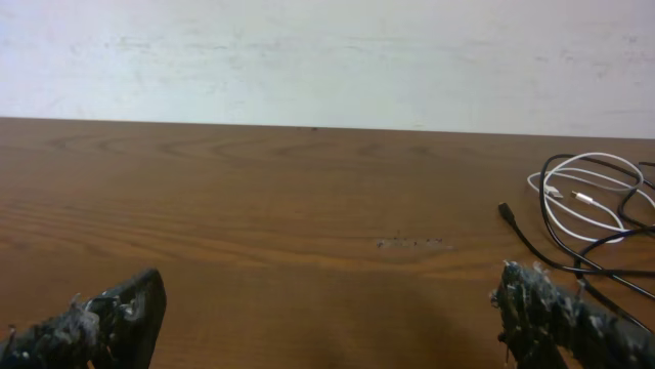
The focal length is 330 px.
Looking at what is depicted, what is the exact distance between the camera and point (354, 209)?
1.336ft

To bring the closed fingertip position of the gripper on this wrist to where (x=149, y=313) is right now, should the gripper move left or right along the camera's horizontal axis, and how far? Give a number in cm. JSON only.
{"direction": "left", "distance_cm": 4.6}

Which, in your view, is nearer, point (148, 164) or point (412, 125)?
point (148, 164)

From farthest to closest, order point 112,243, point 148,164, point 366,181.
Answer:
1. point 148,164
2. point 366,181
3. point 112,243

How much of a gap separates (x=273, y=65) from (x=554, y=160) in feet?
1.576

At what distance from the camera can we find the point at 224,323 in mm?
276

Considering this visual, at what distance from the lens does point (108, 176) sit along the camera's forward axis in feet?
1.558

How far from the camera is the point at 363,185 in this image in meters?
0.455

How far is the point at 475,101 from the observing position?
1.881 feet

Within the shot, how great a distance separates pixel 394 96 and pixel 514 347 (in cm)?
53.5

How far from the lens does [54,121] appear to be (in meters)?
0.654

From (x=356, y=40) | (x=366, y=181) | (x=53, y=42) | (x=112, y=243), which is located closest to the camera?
(x=112, y=243)

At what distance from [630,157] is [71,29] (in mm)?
955

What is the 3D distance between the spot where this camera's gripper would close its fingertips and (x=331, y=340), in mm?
191

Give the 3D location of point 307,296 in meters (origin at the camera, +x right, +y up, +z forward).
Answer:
(-0.015, -0.102, 0.298)

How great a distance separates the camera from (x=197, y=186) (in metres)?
0.453

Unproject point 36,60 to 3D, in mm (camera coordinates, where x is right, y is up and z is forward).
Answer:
(-531, 225, 606)

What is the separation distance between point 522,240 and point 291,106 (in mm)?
422

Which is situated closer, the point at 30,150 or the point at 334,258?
the point at 334,258

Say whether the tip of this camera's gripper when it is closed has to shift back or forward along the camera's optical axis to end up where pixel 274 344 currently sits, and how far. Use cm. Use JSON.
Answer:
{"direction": "forward", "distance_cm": 16.5}

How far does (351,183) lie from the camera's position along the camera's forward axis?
0.458 metres

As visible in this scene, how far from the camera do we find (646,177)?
470 millimetres

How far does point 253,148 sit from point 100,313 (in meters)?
0.492

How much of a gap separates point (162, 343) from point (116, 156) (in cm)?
37.6

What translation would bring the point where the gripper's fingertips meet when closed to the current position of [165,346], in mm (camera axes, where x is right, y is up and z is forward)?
(-125, -93, 164)

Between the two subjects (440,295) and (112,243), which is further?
(112,243)

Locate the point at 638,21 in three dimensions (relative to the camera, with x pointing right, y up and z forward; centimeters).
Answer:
(46.9, 24.2, 49.4)
